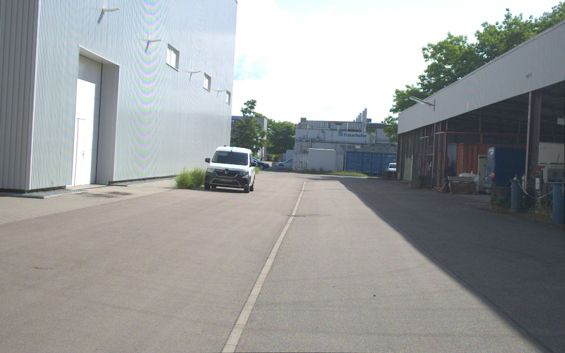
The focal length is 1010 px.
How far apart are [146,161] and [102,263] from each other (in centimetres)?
2931

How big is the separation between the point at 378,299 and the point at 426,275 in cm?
262

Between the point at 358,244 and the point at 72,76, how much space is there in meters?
13.7

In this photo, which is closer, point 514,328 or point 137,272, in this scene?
point 514,328

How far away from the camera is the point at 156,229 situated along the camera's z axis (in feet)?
62.0

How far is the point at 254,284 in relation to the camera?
12308 millimetres

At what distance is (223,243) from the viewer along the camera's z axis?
17262 mm

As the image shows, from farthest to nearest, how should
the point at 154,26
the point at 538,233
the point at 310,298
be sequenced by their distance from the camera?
1. the point at 154,26
2. the point at 538,233
3. the point at 310,298

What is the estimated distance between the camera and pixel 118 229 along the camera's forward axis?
1826 cm

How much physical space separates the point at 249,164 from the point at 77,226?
22.4 m

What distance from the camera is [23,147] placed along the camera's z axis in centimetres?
2625

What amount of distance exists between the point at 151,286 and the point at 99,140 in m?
25.1

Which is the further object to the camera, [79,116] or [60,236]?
[79,116]

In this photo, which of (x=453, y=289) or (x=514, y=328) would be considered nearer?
(x=514, y=328)

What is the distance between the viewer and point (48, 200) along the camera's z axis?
82.3ft

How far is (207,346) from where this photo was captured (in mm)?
8270

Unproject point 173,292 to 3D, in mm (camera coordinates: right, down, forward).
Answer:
(-1169, 1301, 11032)

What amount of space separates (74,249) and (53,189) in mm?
13959

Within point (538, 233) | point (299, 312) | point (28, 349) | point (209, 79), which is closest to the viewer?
point (28, 349)

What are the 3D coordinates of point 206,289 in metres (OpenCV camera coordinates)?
(-0.85, 1.33, 11.58)

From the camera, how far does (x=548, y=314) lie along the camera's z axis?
1022cm

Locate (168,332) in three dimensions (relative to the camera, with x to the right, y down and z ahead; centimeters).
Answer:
(-98, 139, 882)

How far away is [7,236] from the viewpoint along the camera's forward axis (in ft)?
51.2
